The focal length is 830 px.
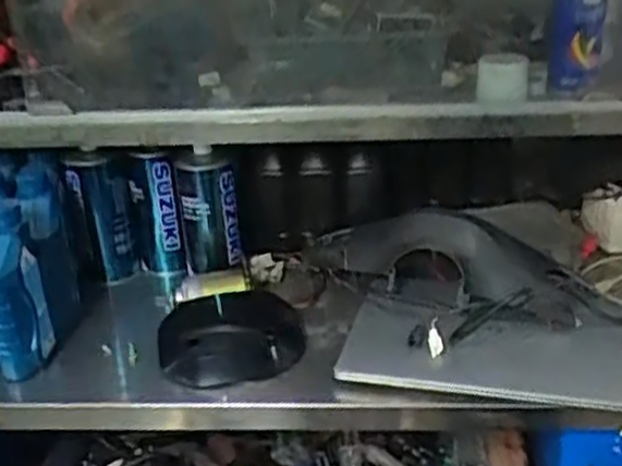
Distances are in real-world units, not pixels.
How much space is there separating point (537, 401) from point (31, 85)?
0.73 m

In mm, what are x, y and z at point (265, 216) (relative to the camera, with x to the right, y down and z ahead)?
(-64, -24, 1169)

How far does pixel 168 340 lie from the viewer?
1042mm

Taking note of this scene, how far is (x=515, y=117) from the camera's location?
101.1 centimetres

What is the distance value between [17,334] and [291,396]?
0.34 m

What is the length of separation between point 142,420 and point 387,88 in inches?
19.78

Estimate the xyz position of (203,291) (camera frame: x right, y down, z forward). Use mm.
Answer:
(-139, 75, 1073)

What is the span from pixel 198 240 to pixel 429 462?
44.6cm

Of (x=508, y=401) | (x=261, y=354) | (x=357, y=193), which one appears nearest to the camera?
(x=508, y=401)

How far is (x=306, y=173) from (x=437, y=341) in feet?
1.05

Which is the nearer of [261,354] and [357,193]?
[261,354]

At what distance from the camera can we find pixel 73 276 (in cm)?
107.7

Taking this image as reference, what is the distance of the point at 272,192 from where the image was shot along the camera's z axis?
1.15 metres

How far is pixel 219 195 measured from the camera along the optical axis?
110.4 cm

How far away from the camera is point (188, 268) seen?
1199 millimetres

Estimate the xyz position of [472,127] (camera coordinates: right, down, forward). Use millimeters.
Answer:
(197, -129, 1012)

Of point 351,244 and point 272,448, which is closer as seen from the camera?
point 351,244

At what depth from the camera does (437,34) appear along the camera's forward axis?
108.2cm

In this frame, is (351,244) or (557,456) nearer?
(557,456)

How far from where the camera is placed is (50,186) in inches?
42.45

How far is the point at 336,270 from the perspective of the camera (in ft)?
3.63

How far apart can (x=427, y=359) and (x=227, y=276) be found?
0.29m

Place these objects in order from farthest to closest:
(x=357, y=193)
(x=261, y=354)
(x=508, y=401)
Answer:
(x=357, y=193) > (x=261, y=354) > (x=508, y=401)
